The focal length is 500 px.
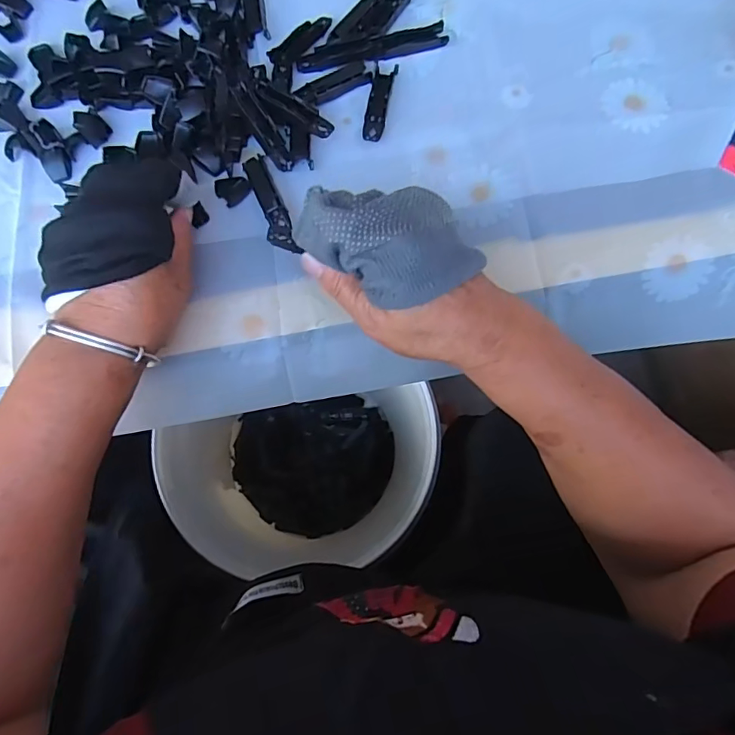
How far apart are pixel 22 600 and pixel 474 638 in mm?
215

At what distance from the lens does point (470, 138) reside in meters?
0.36

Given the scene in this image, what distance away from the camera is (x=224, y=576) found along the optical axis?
17.96 inches

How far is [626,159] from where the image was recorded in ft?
1.15

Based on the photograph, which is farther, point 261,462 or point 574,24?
point 261,462

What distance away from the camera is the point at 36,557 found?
24.3cm

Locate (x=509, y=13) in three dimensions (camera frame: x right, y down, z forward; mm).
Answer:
(110, -276, 377)

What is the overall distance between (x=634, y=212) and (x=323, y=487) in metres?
0.57

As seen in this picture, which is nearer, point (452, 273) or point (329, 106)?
point (452, 273)

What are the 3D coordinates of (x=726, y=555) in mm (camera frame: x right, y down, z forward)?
(191, 100, 276)

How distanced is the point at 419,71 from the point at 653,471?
31.9 cm

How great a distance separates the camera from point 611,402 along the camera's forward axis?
11.23 inches

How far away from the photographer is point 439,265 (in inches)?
10.36

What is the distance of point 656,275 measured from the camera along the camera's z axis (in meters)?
0.34

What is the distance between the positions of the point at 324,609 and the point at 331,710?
92 mm

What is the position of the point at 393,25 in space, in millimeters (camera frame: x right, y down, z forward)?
(20, -271, 379)

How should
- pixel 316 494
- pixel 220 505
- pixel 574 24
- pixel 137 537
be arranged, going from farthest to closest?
pixel 316 494 → pixel 220 505 → pixel 137 537 → pixel 574 24

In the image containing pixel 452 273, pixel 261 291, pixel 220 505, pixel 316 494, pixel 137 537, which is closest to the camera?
pixel 452 273

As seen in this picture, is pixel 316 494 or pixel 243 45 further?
pixel 316 494

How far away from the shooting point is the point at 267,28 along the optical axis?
372 mm

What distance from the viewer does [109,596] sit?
387mm

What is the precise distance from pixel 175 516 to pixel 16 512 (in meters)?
0.26

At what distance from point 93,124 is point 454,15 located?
0.952 ft
